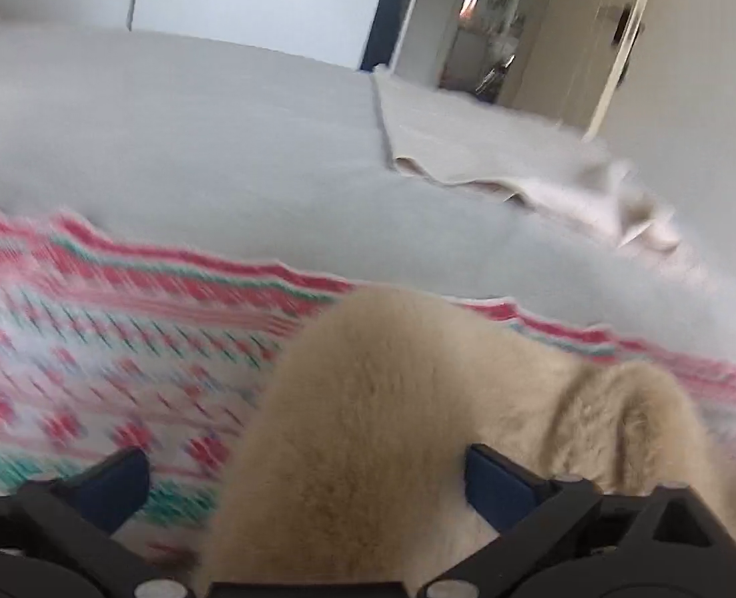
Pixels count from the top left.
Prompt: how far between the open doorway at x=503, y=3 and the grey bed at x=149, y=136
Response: 365 cm or so.

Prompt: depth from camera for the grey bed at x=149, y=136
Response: I'd estimate 38 cm.

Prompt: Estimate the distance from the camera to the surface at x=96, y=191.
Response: Maybe 28 cm.

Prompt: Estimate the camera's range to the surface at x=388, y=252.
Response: Close to 33 cm.

